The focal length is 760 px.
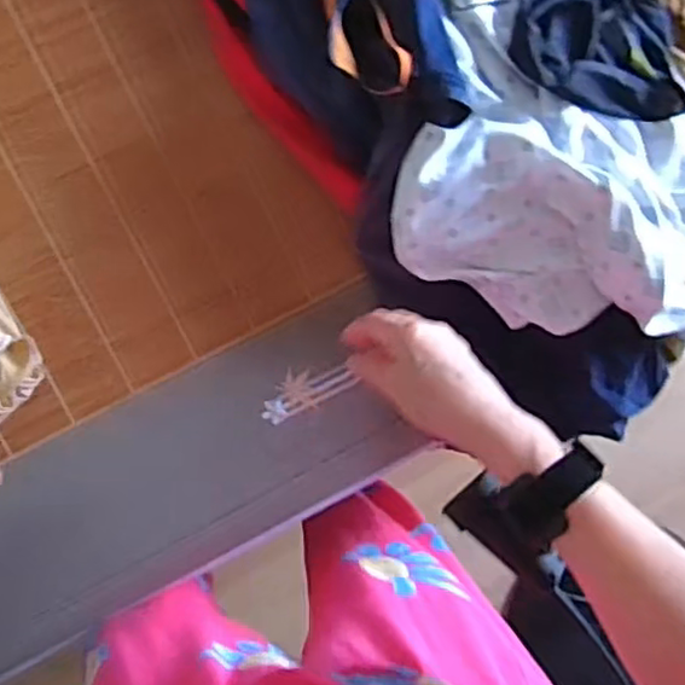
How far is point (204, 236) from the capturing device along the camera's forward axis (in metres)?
0.684

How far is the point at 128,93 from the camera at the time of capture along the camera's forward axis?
0.646 m

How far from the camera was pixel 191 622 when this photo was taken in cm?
67.0

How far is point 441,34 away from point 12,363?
1.467ft

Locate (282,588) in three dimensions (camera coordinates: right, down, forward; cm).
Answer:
(-9.7, 37.9, 121.3)

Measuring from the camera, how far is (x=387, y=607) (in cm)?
61.9

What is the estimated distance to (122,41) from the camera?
64.1 centimetres

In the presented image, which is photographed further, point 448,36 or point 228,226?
point 228,226

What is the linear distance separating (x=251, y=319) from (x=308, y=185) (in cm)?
13.6

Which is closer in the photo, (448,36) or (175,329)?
(448,36)

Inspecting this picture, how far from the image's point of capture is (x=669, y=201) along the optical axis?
0.643m

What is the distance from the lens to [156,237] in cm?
67.1

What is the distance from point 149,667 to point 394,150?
0.458 meters

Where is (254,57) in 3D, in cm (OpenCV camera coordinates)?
(-7.7, -24.9, 64.2)

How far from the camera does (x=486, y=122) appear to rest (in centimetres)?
61.0

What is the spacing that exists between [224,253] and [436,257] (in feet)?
0.640

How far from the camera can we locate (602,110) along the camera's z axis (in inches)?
25.51

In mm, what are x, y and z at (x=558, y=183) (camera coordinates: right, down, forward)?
(171, -129, 619)

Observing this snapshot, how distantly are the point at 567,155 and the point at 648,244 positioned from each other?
96 millimetres

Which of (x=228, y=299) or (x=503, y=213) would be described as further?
(x=228, y=299)

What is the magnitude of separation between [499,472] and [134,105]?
0.438 m
